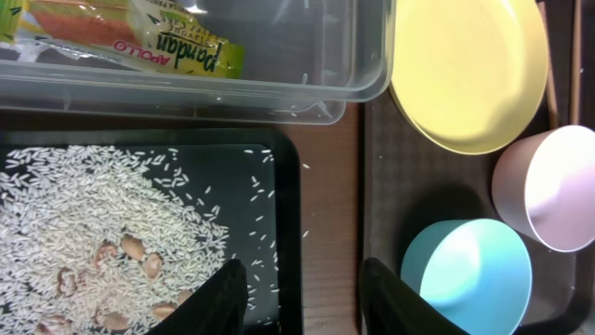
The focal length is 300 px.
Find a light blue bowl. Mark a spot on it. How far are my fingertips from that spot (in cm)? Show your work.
Where the fingertips would meet: at (296, 275), depth: about 9.5 cm
Light blue bowl: at (466, 269), depth: about 30.1 cm
Ahead = object depth - fingertip depth = 30.1 - 9.5 = 20.6 cm
Right of the fingertips: about 16.8 cm
Down from the fingertips: about 6.8 cm
Distance = sqrt(ahead^2 + right^2 + down^2) = sqrt(20.6^2 + 16.8^2 + 6.8^2) = 27.4 cm
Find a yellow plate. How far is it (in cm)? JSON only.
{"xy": [469, 69], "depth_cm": 29.8}
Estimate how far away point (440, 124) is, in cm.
29.1
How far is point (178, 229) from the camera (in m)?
0.229
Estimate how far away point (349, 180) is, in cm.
27.0
